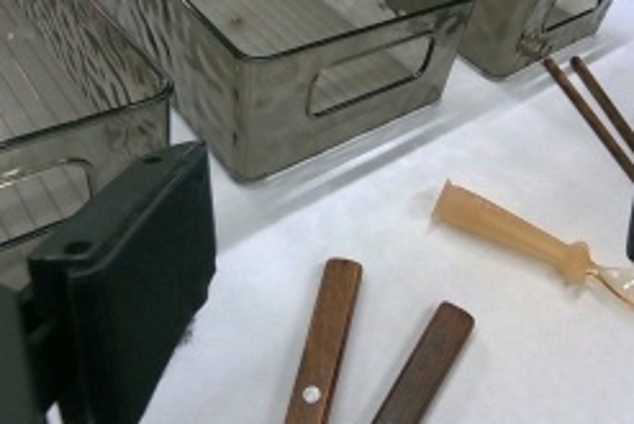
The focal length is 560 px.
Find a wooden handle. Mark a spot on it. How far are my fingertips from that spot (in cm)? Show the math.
Where the fingertips would meet: pixel (427, 168), depth ≈ 11.4 cm
Wooden handle: pixel (422, 373), depth ≈ 20.9 cm
Ahead = object depth − fingertip depth = 20.9 − 11.4 = 9.5 cm
Right of the fingertips ≈ 0.6 cm
Down from the fingertips ≈ 8.3 cm
Total distance = √(ahead² + right² + down²) = √(9.5² + 0.6² + 8.3²) = 12.6 cm
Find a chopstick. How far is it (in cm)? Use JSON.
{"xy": [601, 96], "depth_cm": 39.8}
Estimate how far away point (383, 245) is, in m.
0.263
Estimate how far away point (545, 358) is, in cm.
23.5
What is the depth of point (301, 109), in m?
0.262
